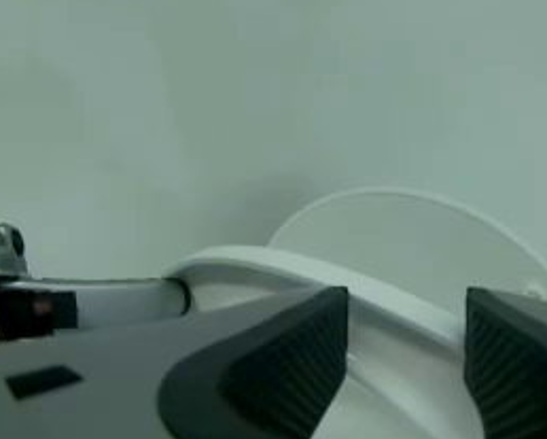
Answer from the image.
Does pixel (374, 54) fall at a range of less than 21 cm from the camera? No.
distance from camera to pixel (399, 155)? About 49.2 cm.
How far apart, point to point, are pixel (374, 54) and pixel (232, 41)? I get 34.5 cm.
